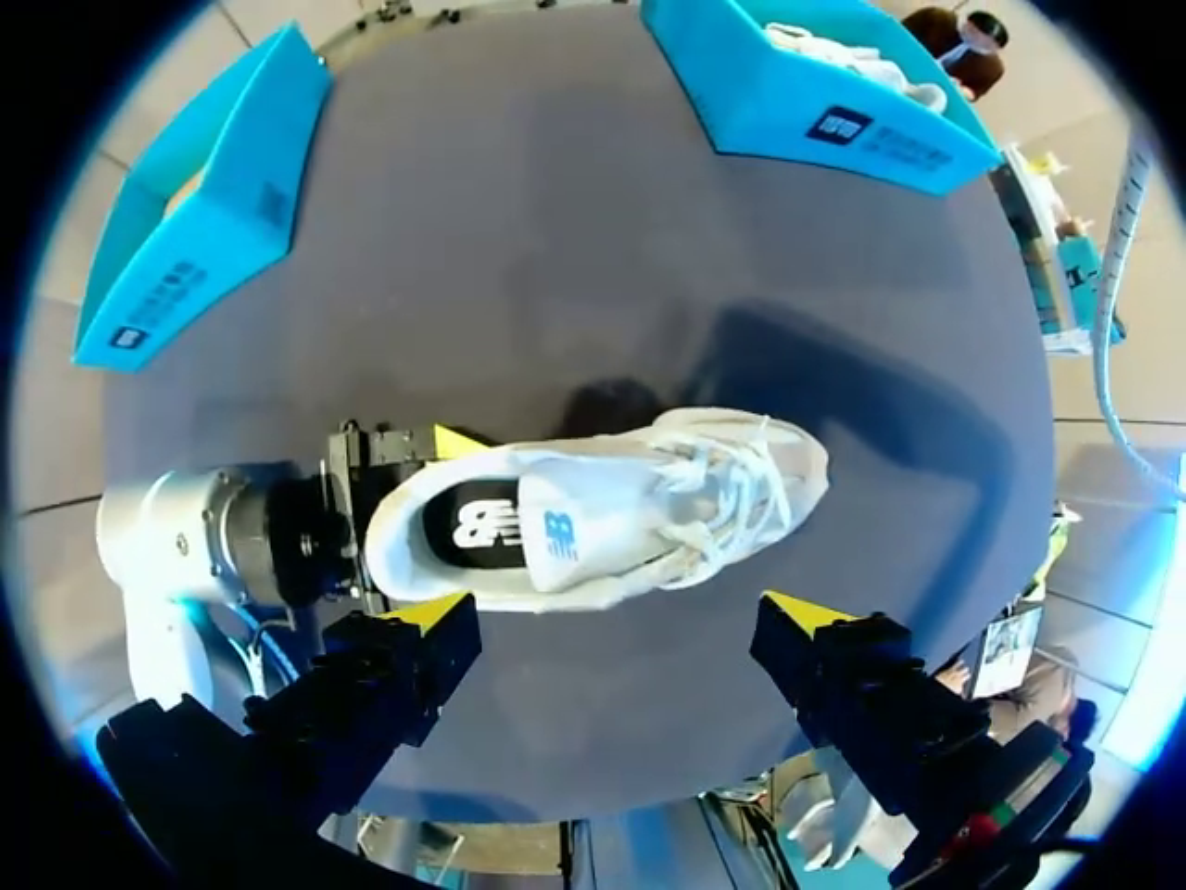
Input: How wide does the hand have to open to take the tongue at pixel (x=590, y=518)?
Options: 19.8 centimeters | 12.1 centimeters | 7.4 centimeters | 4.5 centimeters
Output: 7.4 centimeters
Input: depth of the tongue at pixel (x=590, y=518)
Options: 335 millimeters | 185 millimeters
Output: 185 millimeters
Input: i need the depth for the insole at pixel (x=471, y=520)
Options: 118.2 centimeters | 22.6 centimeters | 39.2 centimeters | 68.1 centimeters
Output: 22.6 centimeters
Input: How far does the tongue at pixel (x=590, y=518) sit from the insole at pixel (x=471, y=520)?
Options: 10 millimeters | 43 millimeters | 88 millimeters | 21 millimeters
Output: 88 millimeters
